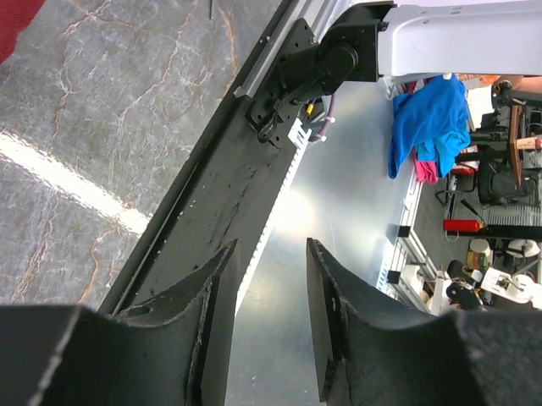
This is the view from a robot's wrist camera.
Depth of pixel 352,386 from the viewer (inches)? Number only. 2.6
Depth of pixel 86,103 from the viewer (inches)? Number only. 10.7
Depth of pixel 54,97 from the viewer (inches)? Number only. 10.0
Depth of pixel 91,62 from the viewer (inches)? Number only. 10.8
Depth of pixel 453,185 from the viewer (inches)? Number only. 147.1
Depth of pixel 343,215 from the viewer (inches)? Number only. 22.7
